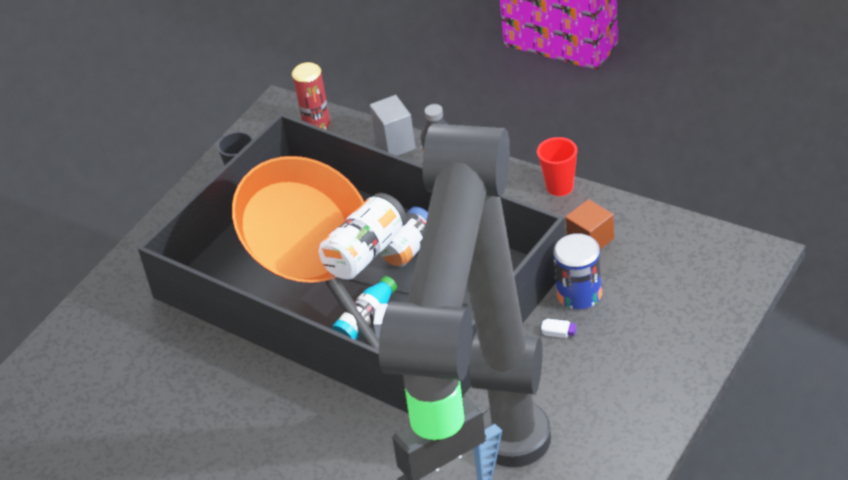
What's the range from the camera to the cube located at (591,223) (m)? Roughly is fine. Answer: Somewhere near 2.9 m.
what is distance between the cube located at (591,223) and point (436,387)
(Unit: m) Roughly is fine. Answer: ~0.9 m
Depth to point (523,284), please. (Unit: m) Roughly is fine. Answer: Its depth is about 2.8 m.
What's the range from the camera to the jar located at (362,236) (m)? Roughly is fine. Answer: It's 2.8 m away.
Who's closer to the camera, point (355,207) or point (835,229)? Answer: Looks like point (355,207).
What's the 3D distance the cup located at (558,165) to the jar located at (362,236) (m)? Roughly is fine. Answer: Straight line: 0.4 m.
depth of the cup located at (558,165)
(Unit: m) Roughly is fine. Answer: Estimated at 3.0 m.
Depth check: which is nearer the camera, point (436,387) or the can located at (577,271)? Answer: That's point (436,387).
